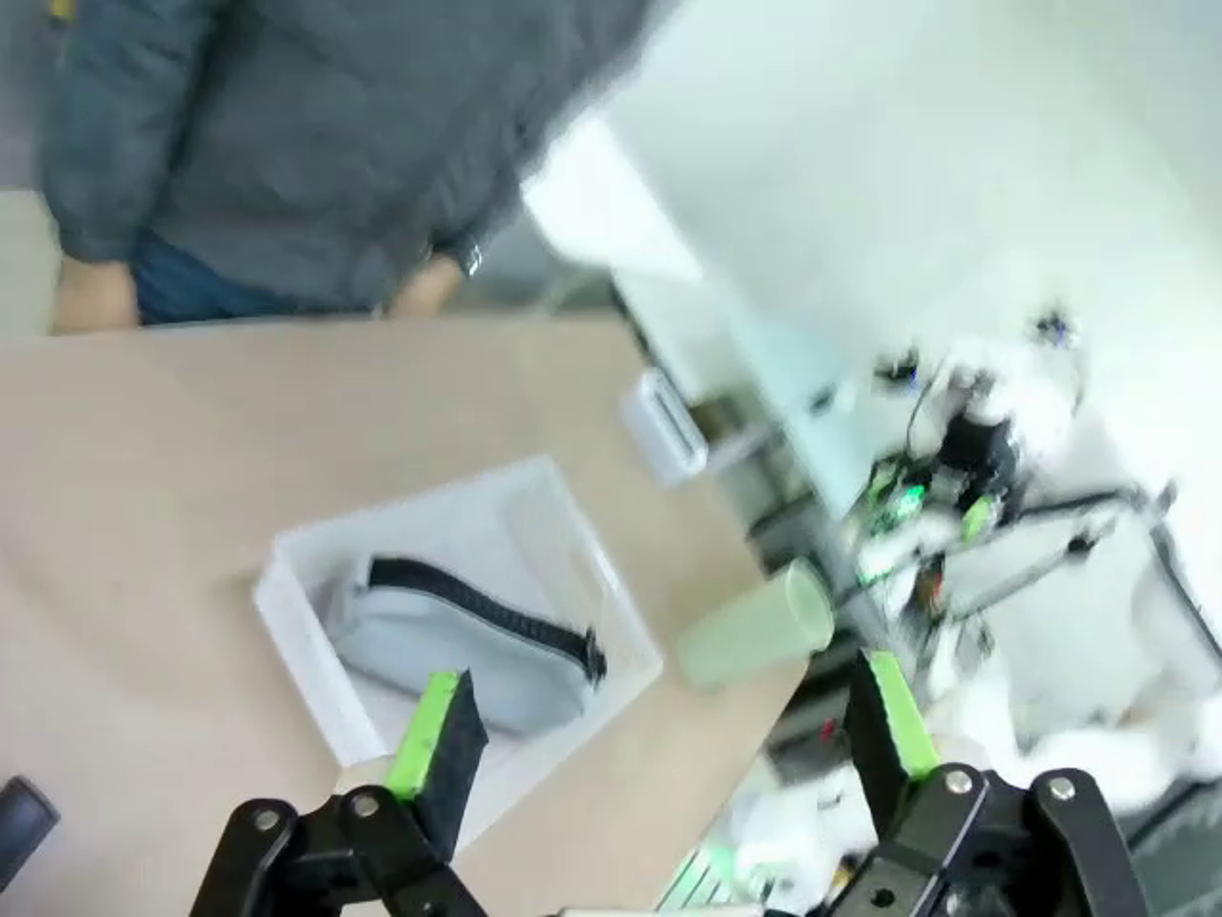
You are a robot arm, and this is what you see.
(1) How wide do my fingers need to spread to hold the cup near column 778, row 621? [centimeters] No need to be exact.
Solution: 8 centimetres
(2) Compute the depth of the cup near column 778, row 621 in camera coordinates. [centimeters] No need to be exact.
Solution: 65 centimetres
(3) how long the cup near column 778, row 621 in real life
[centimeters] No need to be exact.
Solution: 17 centimetres
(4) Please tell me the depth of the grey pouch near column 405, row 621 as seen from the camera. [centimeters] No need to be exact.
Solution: 44 centimetres
